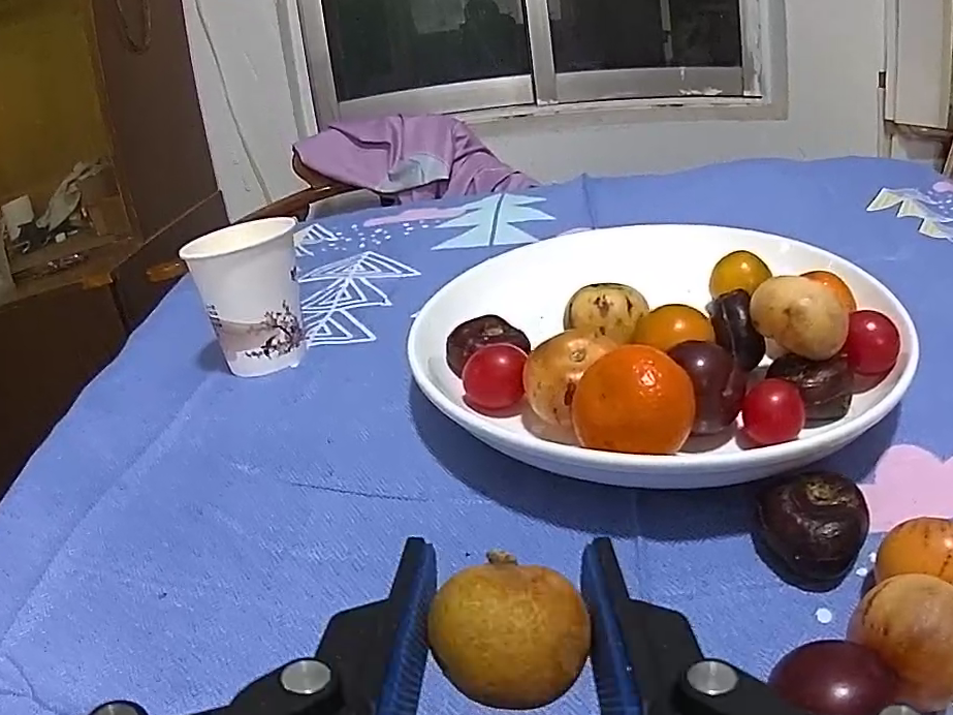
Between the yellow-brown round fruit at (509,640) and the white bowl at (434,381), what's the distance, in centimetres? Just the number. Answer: 19
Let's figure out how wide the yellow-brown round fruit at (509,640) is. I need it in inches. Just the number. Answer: 1
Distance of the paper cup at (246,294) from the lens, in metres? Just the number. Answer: 0.34
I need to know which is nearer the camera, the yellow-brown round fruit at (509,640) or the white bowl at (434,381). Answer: yellow-brown round fruit
